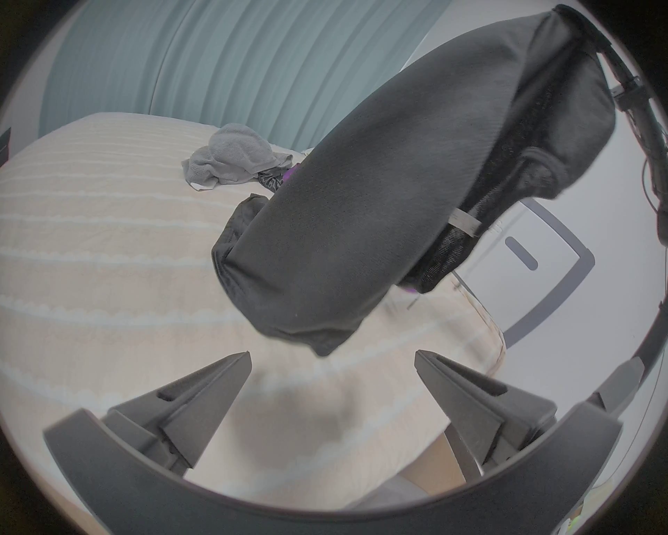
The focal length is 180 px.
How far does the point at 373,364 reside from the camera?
0.686 feet

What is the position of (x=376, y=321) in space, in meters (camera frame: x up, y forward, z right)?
(-0.085, 0.271, 0.067)

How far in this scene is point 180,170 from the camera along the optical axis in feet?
0.982

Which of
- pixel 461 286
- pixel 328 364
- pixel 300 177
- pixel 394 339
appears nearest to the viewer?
pixel 300 177

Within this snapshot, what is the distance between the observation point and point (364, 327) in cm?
25.0

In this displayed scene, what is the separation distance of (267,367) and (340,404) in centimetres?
8.2

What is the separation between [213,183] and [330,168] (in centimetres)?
34.2

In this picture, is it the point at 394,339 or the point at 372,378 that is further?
the point at 394,339

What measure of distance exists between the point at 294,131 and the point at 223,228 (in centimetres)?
143.7

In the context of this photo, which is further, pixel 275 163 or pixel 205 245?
pixel 275 163

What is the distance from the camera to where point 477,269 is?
607 mm

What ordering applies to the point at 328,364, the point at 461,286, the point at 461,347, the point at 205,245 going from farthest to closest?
the point at 461,286 > the point at 461,347 > the point at 205,245 > the point at 328,364

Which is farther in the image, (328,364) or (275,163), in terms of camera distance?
(275,163)

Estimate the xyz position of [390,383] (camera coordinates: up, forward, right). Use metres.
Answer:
(-0.147, 0.198, 0.073)

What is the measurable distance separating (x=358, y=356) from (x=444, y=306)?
1.173ft

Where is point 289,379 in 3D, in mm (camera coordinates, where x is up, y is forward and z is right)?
(-107, 153, -42)

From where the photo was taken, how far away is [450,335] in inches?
13.63

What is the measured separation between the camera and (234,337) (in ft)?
0.511

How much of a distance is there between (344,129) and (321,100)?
1.592 meters

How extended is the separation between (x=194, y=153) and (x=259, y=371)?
0.413 meters

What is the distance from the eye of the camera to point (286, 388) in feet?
0.476

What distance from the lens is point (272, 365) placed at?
155mm

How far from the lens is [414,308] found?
355 mm
